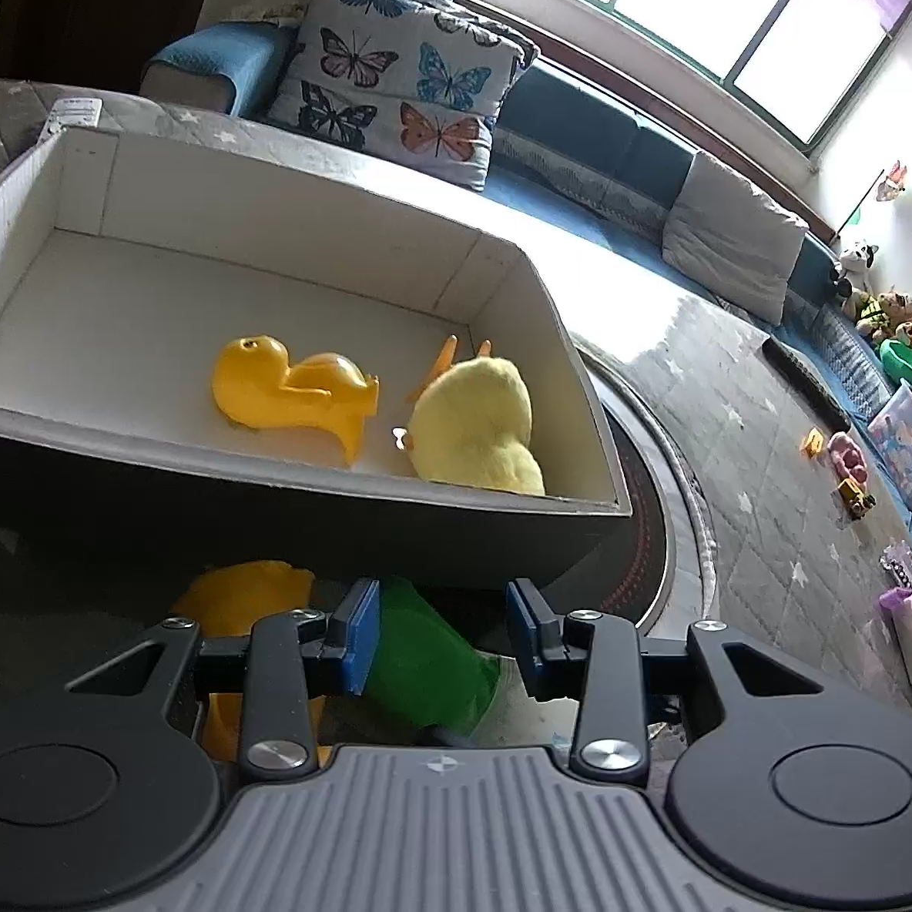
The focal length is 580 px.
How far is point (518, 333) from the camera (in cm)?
31.2
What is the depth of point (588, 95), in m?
1.531
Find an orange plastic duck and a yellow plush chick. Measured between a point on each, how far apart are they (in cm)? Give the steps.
Orange plastic duck: at (286, 391), depth: about 22.5 cm
Yellow plush chick: at (480, 422), depth: about 23.1 cm
Offset across the image: about 7.9 cm
Depth offset = 23.1 - 22.5 = 0.6 cm
Straight-line distance = sqrt(offset across the image^2 + depth offset^2) = sqrt(7.9^2 + 0.6^2) = 7.9 cm
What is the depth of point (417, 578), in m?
0.227
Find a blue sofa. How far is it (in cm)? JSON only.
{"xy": [595, 149], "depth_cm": 164.9}
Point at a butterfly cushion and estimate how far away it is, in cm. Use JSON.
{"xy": [394, 80], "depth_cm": 125.8}
